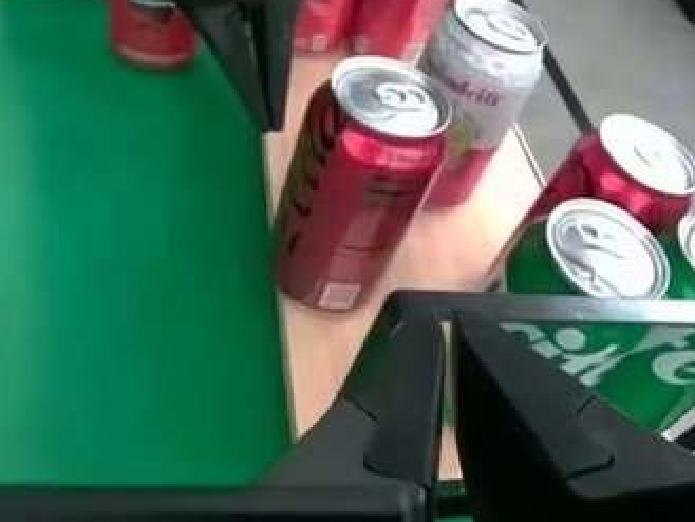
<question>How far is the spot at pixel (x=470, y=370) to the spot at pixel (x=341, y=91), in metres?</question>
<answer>0.211 m</answer>
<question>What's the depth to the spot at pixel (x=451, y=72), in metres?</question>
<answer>0.361 m</answer>
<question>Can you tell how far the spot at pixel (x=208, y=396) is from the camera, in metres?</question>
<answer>0.362 m</answer>
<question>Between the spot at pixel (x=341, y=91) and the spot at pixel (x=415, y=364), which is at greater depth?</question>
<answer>The spot at pixel (x=341, y=91)</answer>
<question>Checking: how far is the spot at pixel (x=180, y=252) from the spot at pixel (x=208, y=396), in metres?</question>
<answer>0.095 m</answer>
